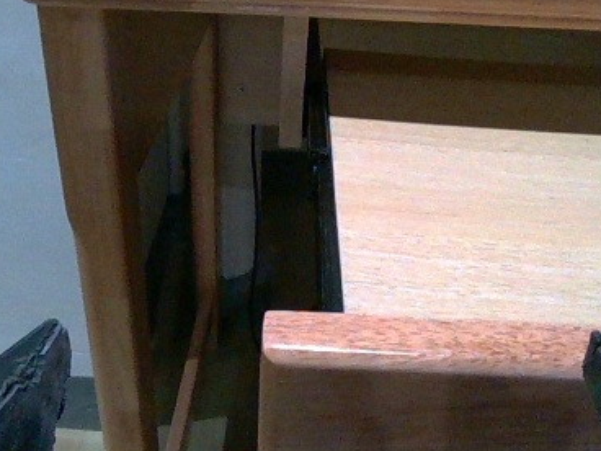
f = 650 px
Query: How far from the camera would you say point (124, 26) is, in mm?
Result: About 360mm.
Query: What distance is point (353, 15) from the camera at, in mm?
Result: Approximately 326mm.
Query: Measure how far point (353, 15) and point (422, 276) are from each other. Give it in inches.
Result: approx 5.9in
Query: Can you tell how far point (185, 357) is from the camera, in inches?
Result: Its depth is about 41.3in.
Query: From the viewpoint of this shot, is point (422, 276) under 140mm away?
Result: no
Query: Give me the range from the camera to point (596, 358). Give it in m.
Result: It's 0.103m away.
